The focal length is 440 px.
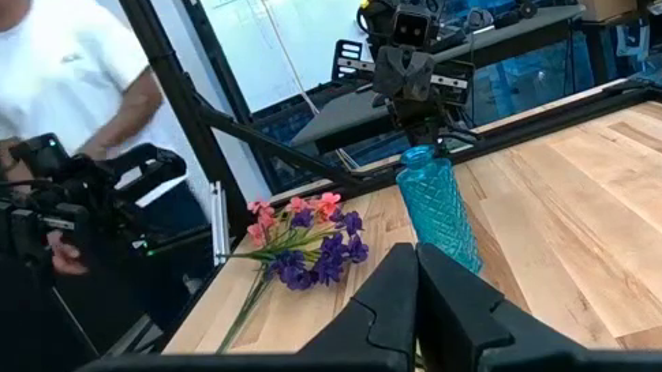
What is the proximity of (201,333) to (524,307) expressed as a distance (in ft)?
1.23

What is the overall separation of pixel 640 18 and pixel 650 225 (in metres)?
2.20

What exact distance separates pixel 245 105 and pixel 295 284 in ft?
9.49

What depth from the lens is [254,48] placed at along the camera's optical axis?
315.0 centimetres

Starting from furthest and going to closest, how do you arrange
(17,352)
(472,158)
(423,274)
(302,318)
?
(17,352), (472,158), (302,318), (423,274)

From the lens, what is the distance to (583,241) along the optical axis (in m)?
0.40

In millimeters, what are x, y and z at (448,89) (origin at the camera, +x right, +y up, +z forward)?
(156, 128, 572)

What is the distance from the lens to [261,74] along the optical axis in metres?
3.21

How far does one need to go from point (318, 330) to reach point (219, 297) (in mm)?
219

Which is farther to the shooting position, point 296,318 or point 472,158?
point 472,158

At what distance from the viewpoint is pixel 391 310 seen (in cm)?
6.9

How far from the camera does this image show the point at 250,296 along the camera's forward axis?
583 mm

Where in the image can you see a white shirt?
(62,83)

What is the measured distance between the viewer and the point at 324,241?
534mm

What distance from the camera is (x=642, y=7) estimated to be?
6.504 ft

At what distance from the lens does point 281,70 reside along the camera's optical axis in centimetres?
320.8

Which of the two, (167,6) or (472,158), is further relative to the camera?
(167,6)

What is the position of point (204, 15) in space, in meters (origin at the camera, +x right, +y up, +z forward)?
(-0.857, 1.166, 3.102)
